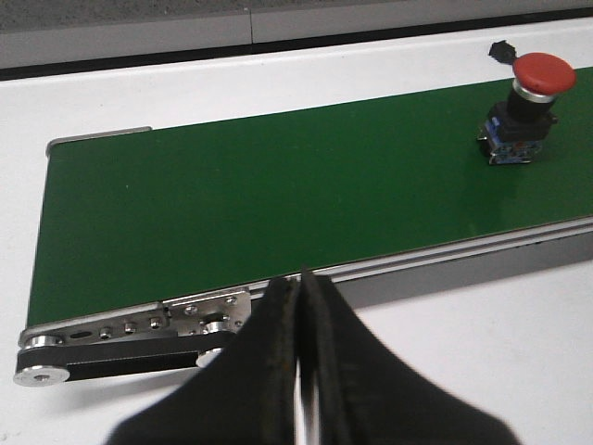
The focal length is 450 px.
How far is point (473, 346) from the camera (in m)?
0.329
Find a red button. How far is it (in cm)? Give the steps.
Location: (542, 73)
Edges: (515, 74), (574, 74)
Size in the image = 574 - 515 = 59 px
Real size ≈ 3.5 cm
Depth = focal length · real size / size in the image = 450 · 3.5 / 59 = 26.7 cm
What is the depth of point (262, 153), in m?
0.347
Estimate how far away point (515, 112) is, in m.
0.309
